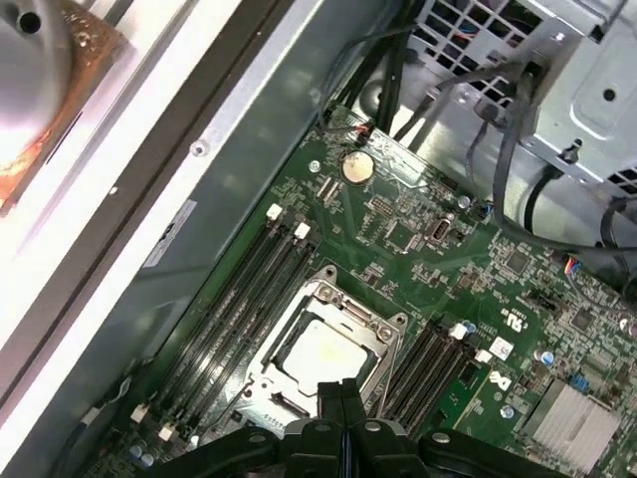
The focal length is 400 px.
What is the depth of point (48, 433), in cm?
16.2
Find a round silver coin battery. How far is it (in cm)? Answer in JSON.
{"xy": [357, 167], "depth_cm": 25.3}
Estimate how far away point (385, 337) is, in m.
0.25
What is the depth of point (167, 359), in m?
0.25
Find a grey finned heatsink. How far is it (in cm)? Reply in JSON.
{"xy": [572, 423], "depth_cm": 24.8}
